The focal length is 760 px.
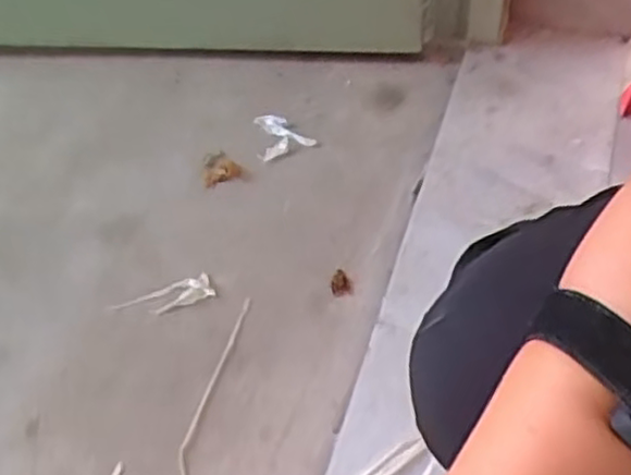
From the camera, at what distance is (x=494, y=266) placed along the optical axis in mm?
365

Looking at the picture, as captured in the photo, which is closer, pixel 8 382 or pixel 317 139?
pixel 8 382

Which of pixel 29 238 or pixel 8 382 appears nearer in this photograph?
pixel 8 382

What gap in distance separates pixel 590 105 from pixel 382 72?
0.284 m

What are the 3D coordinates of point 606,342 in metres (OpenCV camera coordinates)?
(0.093, 0.034, 0.241)

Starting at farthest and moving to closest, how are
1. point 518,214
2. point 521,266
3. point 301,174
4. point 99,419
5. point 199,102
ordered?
point 199,102 → point 301,174 → point 518,214 → point 99,419 → point 521,266

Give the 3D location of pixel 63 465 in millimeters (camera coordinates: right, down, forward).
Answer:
(-242, 219, 738)

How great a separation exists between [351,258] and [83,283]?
31.1 cm

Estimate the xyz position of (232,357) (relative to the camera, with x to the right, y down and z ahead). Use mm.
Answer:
(-86, 125, 791)

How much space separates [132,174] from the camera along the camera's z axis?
0.953 meters

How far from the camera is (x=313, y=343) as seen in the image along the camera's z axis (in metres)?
0.792

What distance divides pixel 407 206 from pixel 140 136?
0.412m

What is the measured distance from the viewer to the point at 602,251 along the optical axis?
25.7 centimetres

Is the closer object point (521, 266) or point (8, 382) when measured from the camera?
point (521, 266)

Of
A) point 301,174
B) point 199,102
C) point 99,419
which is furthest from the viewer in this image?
point 199,102

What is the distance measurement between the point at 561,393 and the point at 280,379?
55.3 centimetres

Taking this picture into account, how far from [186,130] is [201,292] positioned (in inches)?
12.43

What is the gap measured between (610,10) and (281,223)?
564 mm

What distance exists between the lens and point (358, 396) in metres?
0.730

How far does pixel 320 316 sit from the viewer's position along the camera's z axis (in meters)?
0.811

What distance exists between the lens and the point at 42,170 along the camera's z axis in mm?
974

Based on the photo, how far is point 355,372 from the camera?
30.03 inches

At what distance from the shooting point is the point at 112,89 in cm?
108.0
